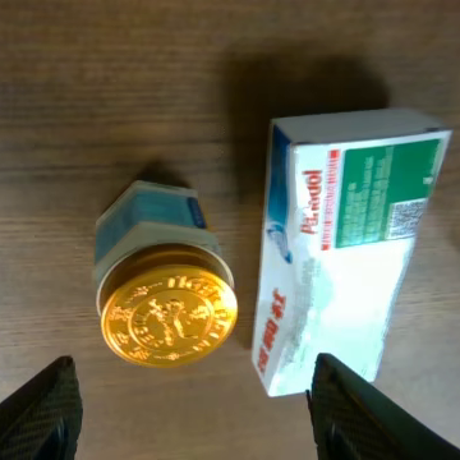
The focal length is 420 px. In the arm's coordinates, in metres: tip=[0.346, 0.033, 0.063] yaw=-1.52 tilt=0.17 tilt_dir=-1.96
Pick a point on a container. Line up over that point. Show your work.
Container: at (162, 275)
Going straight down, the gripper lands at: (183, 311)
Offset right in the picture ~ -0.005 m
Offset up in the picture ~ 0.012 m
Picture right, in the arm's axes = (cos(yaw), sin(yaw)) = (cos(-1.52), sin(-1.52)) = (0.051, -0.999)
Picture up, in the arm's axes = (-sin(yaw), cos(yaw)) = (0.999, 0.051)
Move = offset right * picture right + offset up * picture up = -0.005 * (0.051, -0.999) + 0.012 * (0.999, 0.051) = (0.012, 0.006) m
New position = tip + move = (0.346, 0.033) + (0.012, 0.006) = (0.358, 0.039) m
Distance to move = sqrt(0.012**2 + 0.006**2) = 0.013 m
Already lined up (within 0.02 m)? 0.013 < 0.02, so yes
